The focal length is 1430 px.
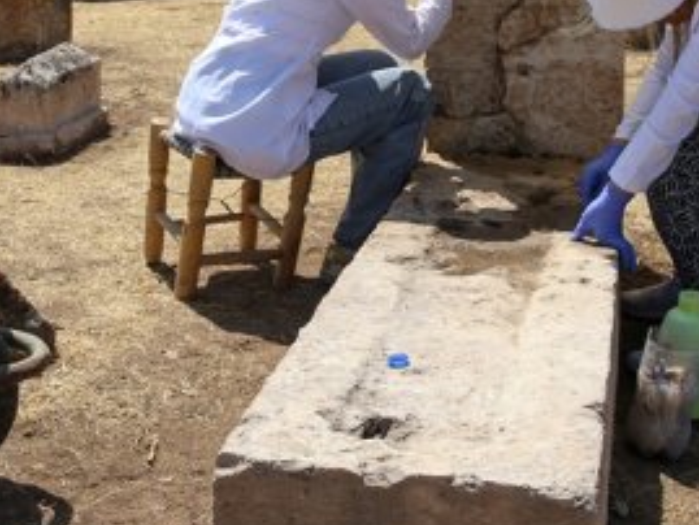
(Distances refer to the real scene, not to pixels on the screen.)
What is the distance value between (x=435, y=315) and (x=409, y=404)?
55cm

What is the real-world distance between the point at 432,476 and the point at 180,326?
2.08 metres

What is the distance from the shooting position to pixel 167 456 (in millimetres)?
3830

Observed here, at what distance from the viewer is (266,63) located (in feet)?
14.4

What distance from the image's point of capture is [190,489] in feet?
11.9

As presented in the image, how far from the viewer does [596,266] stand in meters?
3.91

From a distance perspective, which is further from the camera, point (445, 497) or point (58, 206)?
point (58, 206)

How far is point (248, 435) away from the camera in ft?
9.49

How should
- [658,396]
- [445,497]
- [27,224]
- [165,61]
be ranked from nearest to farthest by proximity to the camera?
[445,497]
[658,396]
[27,224]
[165,61]

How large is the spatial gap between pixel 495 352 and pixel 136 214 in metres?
2.70

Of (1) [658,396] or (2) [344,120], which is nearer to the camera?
(1) [658,396]

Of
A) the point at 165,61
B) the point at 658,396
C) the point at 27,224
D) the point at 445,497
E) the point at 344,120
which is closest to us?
the point at 445,497

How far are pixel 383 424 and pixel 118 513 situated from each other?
33.6 inches

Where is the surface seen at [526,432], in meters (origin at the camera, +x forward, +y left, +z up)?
(2.94, -0.35, -0.34)

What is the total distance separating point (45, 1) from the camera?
338 inches

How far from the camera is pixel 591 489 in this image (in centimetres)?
271

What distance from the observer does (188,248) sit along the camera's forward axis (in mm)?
4791

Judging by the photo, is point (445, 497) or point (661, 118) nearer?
point (445, 497)

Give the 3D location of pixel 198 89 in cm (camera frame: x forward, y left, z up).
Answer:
(448, 48, 55)

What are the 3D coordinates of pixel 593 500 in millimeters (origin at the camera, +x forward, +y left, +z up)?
(2693, -446, -431)

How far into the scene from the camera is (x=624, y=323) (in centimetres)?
442

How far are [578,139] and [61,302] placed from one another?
78.9 inches

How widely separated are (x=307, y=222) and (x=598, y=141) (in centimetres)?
118
